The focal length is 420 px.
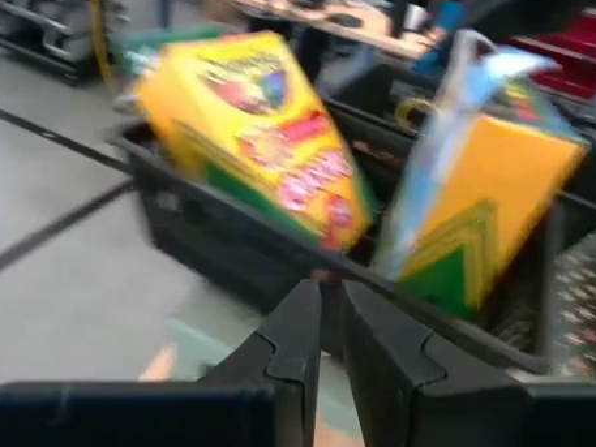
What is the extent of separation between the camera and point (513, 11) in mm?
277

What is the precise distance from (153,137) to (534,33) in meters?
0.271

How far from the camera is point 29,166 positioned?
1845mm

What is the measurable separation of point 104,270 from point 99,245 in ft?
0.451

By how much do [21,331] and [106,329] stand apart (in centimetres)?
23.1

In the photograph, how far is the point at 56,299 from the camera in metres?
1.319

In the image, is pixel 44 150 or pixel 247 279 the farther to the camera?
pixel 44 150

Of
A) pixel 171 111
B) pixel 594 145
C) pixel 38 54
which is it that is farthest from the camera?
pixel 38 54

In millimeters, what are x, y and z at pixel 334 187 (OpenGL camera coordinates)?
(15, 15, -180)

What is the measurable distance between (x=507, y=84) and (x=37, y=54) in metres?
3.003

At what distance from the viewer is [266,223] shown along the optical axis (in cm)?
14.1

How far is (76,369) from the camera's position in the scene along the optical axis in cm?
114.5

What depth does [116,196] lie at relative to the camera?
5.890 feet

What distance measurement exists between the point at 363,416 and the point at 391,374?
0.024 meters

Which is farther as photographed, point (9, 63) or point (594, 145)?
point (9, 63)

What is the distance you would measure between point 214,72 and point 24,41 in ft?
10.134

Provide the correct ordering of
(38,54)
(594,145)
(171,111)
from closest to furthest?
(171,111), (594,145), (38,54)

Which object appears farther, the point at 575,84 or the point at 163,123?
the point at 575,84

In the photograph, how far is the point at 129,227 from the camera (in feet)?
5.419

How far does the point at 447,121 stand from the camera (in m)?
0.160

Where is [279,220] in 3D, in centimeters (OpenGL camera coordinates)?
(-0.6, 0.1, -14.3)

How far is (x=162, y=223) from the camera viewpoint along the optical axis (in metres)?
0.162

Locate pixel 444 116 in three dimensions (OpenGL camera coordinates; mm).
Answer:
(57, 42, -166)
